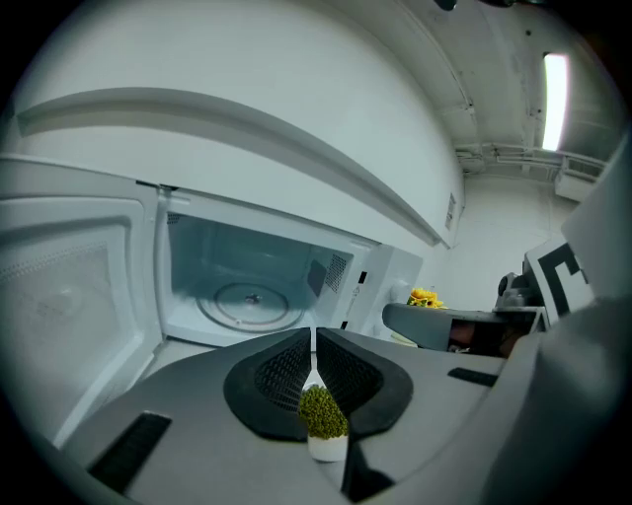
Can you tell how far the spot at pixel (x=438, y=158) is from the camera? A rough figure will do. 1.35 meters.
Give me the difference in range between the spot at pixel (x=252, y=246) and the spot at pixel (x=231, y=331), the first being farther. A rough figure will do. 0.21 meters.
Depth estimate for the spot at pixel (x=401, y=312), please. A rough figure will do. 0.12 meters.
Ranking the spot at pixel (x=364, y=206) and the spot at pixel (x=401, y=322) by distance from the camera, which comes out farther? The spot at pixel (x=364, y=206).
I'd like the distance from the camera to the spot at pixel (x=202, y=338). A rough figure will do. 0.19 meters.
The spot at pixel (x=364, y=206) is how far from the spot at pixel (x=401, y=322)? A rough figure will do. 1.18 meters.
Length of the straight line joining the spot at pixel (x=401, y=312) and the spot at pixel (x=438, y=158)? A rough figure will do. 2.28 meters.
